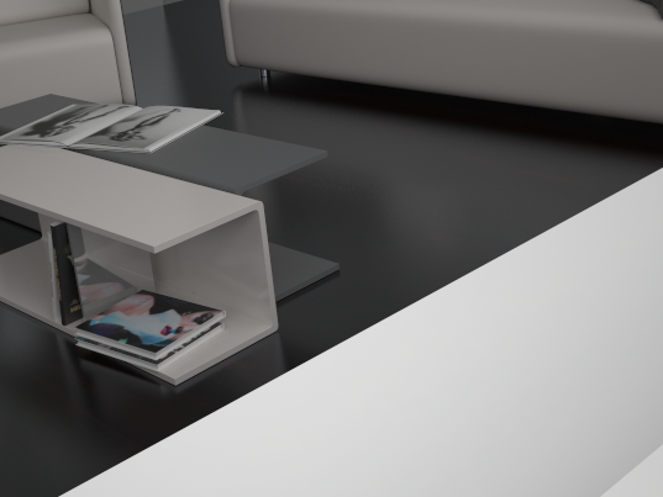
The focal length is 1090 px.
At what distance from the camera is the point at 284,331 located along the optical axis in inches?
97.1

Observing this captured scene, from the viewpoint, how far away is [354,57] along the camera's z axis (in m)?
4.14

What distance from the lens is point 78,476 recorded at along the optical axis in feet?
6.60

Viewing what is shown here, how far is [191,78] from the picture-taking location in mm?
4818

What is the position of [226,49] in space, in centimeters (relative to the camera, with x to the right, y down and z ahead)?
(-46, -87, 466)

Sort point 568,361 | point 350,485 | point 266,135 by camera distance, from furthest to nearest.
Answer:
point 266,135 > point 568,361 > point 350,485

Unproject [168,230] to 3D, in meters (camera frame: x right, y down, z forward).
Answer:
(-0.34, -0.04, 2.23)

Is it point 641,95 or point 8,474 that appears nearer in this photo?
point 8,474

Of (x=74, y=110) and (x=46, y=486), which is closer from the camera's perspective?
(x=46, y=486)

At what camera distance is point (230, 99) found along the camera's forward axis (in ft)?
14.5

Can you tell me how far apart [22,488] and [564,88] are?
2.25 m

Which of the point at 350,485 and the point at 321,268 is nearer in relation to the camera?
the point at 350,485

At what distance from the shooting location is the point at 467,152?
349 centimetres

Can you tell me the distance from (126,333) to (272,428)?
1993 mm

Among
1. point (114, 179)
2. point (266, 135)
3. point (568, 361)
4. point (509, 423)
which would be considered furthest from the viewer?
point (266, 135)

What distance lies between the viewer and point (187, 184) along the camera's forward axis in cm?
249

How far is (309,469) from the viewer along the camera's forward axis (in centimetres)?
44

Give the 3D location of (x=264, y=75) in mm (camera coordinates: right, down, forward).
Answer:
(-292, -756, 4704)

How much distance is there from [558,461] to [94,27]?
394cm

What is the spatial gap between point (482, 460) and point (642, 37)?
121 inches

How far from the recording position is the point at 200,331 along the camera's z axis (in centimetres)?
242

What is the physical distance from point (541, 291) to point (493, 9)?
128 inches

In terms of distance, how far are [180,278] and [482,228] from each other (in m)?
0.81
